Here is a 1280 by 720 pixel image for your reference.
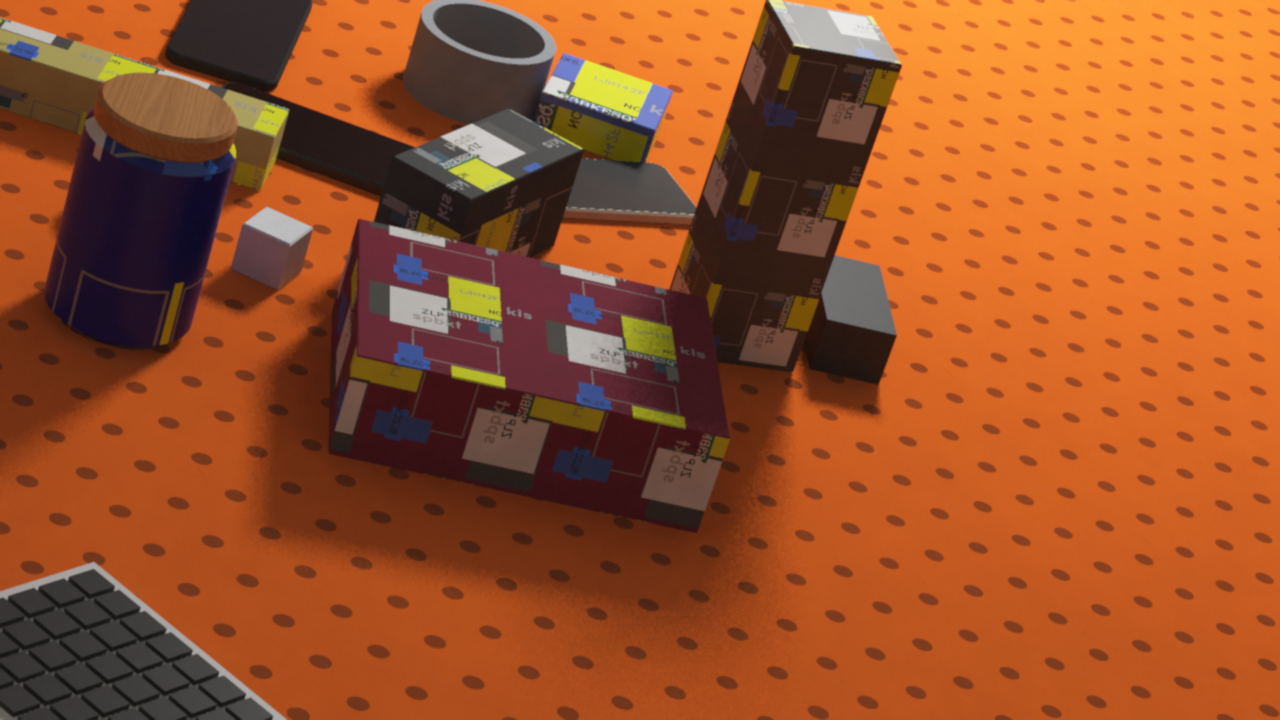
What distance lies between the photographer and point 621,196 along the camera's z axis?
2316mm

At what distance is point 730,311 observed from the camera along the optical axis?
215.9 cm

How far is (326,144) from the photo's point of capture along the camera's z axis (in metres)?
2.259

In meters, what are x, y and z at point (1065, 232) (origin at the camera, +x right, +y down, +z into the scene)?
(0.290, -0.087, 2.488)

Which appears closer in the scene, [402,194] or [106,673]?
[106,673]

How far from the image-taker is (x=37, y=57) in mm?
2181

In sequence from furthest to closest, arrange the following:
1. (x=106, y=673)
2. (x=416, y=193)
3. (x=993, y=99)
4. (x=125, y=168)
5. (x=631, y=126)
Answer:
(x=993, y=99), (x=631, y=126), (x=416, y=193), (x=125, y=168), (x=106, y=673)

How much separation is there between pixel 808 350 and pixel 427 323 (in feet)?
1.056

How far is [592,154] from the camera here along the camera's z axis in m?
2.378

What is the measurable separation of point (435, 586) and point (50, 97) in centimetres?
48.4

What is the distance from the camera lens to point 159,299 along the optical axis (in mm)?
1974

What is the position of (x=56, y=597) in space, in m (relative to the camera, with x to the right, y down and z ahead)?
(-0.278, 0.113, 1.736)

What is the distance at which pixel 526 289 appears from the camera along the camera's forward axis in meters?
2.047

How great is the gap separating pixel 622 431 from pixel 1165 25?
1070 mm

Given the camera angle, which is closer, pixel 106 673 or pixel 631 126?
pixel 106 673

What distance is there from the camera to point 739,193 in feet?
6.969

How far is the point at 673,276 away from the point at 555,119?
207 millimetres
